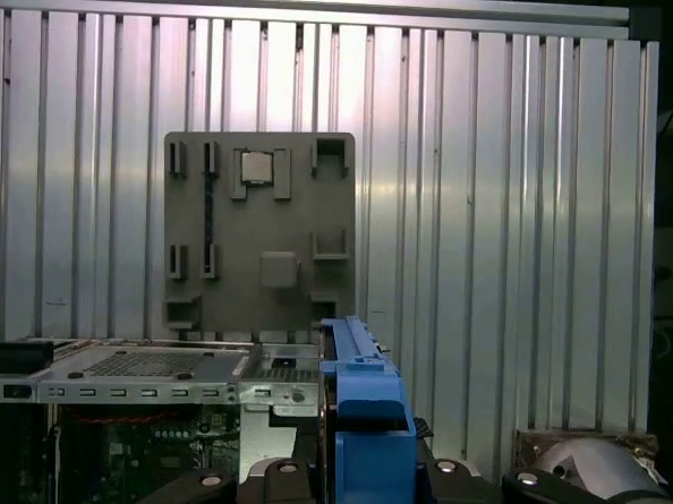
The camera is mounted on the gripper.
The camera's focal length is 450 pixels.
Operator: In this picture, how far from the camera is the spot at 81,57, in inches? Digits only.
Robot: 19.5
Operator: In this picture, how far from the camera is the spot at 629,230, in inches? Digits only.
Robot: 20.6
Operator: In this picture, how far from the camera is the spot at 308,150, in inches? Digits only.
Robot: 19.5
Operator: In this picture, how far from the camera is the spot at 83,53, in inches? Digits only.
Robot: 19.5
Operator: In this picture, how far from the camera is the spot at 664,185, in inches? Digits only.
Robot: 52.5
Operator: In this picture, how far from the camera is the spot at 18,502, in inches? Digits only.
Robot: 18.0
